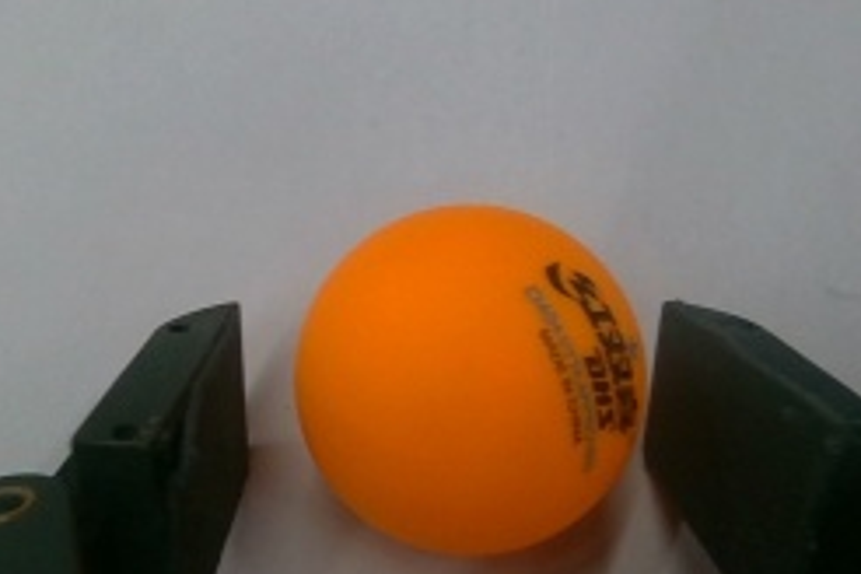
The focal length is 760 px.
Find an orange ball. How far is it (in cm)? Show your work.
Position in the image: (470, 383)
Edges: (295, 381), (642, 381)
Apparent size = 642 − 295 = 347 px
Real size ≈ 3.6 cm
Distance from the camera = focal length × real size / apparent size = 760 × 3.6 / 347 = 7.9 cm
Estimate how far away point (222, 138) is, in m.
0.135
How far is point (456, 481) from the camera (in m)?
0.075
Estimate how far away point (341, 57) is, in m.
0.144
